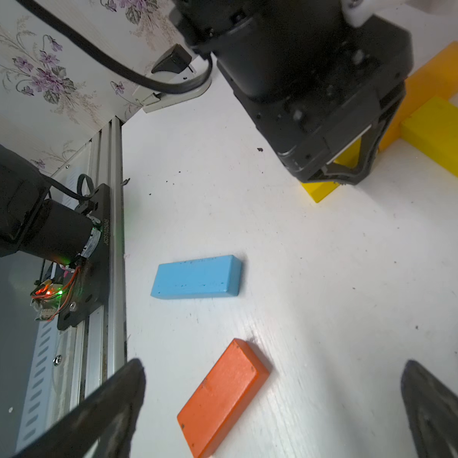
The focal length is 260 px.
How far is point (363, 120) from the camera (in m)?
0.120
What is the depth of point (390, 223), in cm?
17.1
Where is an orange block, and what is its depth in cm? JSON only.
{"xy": [210, 414], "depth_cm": 16.0}
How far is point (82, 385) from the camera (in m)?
0.243
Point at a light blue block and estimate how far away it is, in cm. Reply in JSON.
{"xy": [207, 277], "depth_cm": 20.9}
